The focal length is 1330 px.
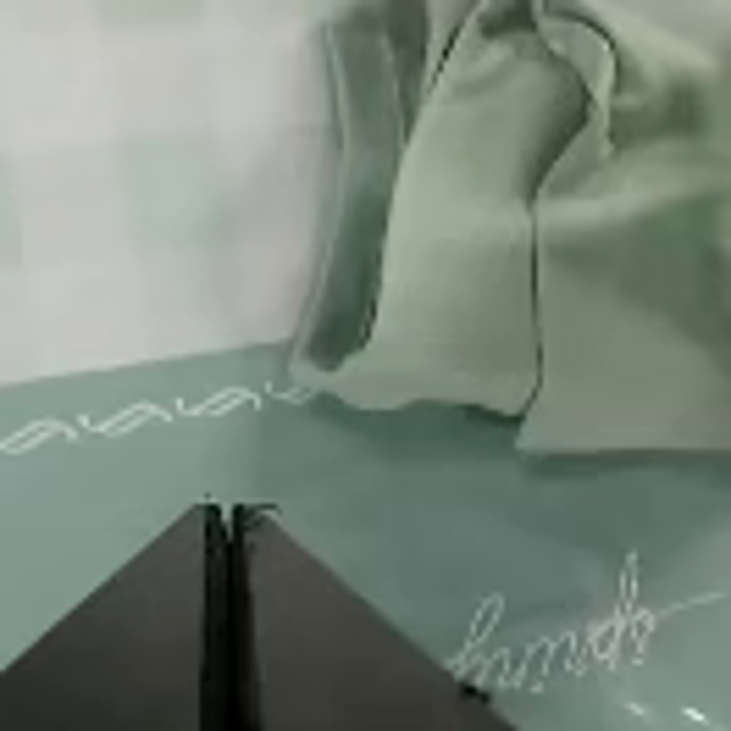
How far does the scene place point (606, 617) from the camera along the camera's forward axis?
0.537m

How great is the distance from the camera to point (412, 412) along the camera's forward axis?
1.637 feet

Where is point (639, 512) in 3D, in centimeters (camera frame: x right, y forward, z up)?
(10.9, 54.5, -5.9)

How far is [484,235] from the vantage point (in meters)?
0.496

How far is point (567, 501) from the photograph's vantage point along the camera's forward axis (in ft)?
1.736

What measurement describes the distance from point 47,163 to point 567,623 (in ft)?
0.872

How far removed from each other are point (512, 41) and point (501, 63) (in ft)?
0.039

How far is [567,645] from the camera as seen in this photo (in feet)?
1.734

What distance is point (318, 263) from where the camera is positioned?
483 millimetres

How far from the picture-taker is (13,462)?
433 millimetres

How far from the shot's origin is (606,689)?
53.7 cm

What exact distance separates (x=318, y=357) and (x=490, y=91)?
0.122 m

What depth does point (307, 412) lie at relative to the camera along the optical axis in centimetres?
48.0

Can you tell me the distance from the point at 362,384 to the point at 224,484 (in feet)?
0.209

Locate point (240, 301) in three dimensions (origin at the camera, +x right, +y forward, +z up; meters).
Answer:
(-0.044, 0.469, 0.023)

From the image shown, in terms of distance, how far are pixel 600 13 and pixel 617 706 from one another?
272 millimetres

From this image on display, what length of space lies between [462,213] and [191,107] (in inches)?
4.25

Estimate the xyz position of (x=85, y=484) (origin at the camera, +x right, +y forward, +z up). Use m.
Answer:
(-0.094, 0.444, -0.040)
